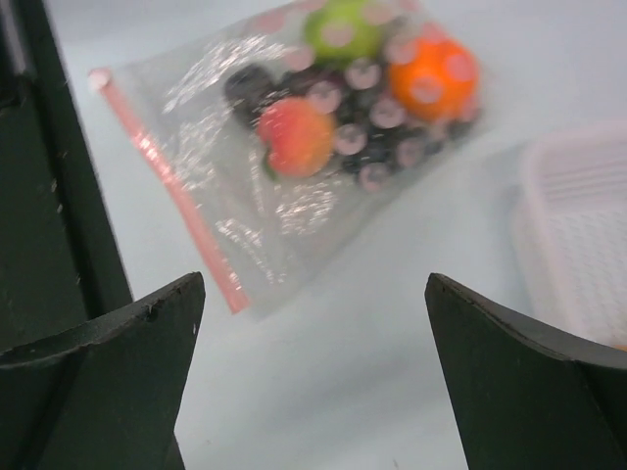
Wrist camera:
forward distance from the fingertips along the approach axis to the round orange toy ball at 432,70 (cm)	24.2
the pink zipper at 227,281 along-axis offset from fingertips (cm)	11.4
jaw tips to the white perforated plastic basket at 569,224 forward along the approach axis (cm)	16.5
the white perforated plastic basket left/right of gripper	right
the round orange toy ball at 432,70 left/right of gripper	right
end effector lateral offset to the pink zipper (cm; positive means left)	8.4
